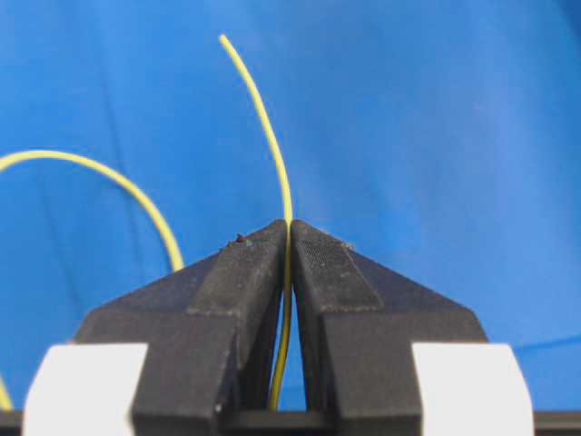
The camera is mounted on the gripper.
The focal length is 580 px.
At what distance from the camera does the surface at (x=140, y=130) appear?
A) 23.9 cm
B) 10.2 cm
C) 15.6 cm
A
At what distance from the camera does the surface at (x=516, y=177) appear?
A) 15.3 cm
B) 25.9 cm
B
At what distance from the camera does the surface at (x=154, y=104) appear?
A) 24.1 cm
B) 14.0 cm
A
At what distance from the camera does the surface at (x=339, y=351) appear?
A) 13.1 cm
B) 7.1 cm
B
